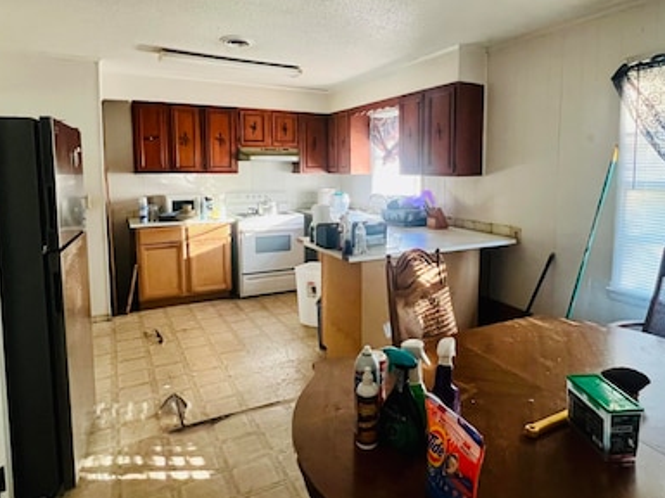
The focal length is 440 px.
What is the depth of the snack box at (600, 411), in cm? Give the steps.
Opposite edges: (566, 377), (638, 447)
True size ≈ 25.9 cm
Apparent size = √((638 − 566)² + (447 − 377)²) = 100 px
Distance = focal length × true size / apparent size = 440 × 25.9 / 100 = 114.0 cm
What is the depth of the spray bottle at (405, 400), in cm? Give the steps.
Opposite edges: (402, 346), (402, 452)
True size ≈ 27.0 cm
Apparent size = 452 − 346 = 106 px
Distance = focal length × true size / apparent size = 440 × 27.0 / 106 = 112.1 cm
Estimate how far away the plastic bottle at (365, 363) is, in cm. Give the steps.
Opposite edges: (368, 344), (354, 387)
True size ≈ 11.8 cm
Apparent size = √((368 − 354)² + (387 − 344)²) = 45 px
Distance = focal length × true size / apparent size = 440 × 11.8 / 45 = 115.4 cm
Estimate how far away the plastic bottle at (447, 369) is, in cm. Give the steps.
Opposite edges: (449, 335), (453, 411)
True size ≈ 21.5 cm
Apparent size = √((453 − 449)² + (411 − 335)²) = 76 px
Distance = focal length × true size / apparent size = 440 × 21.5 / 76 = 124.5 cm
